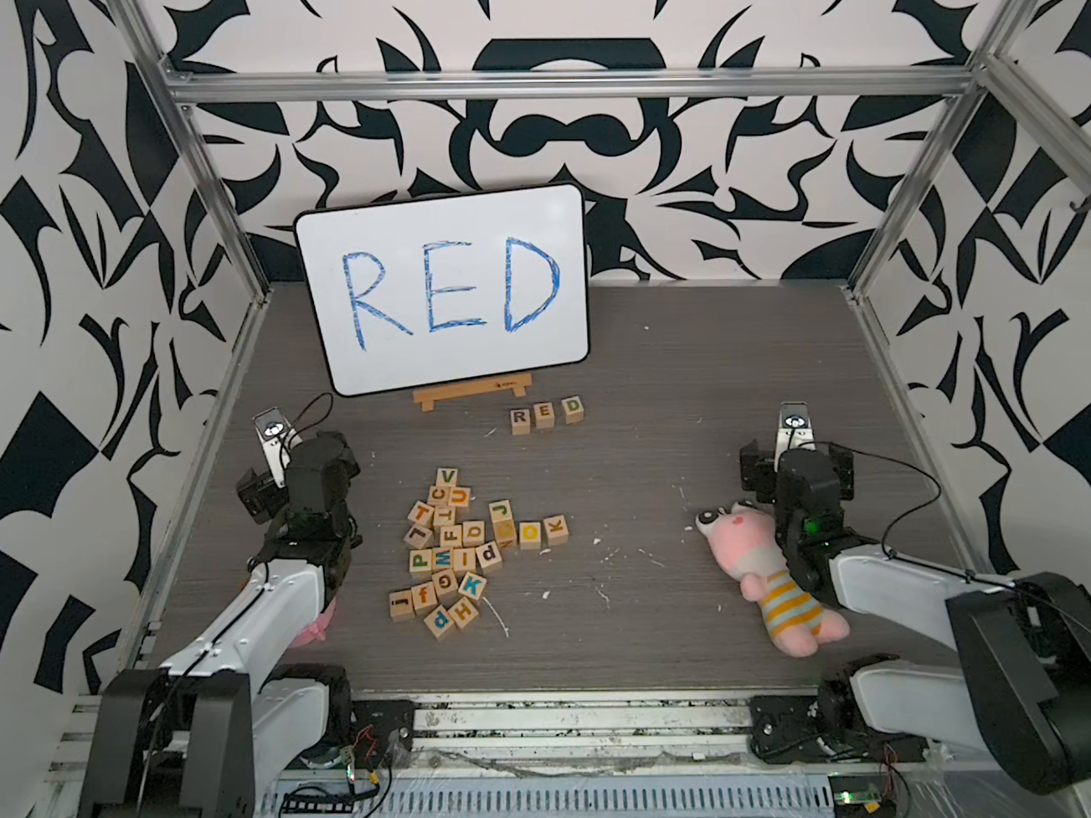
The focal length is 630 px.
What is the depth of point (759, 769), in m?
0.738
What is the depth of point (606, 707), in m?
0.785
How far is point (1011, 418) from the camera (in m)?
0.892
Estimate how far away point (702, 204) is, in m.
1.148
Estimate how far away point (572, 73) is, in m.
0.945
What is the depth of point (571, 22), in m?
0.894
